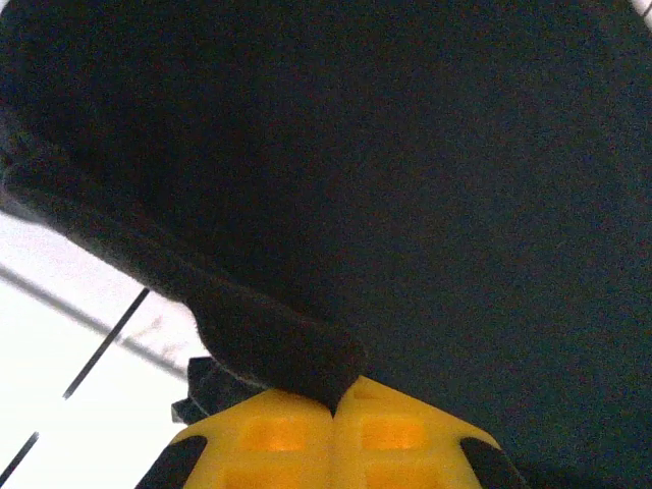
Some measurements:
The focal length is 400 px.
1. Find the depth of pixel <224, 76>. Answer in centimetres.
Estimated at 23.2 cm.
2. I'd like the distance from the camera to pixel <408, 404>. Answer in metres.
About 0.074 m from the camera.
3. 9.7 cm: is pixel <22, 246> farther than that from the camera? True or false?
true
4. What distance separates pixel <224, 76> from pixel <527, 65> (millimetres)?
Approximately 236 mm.
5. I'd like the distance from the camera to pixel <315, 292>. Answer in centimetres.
Around 24.7 cm.
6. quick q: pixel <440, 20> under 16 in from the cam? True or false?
true
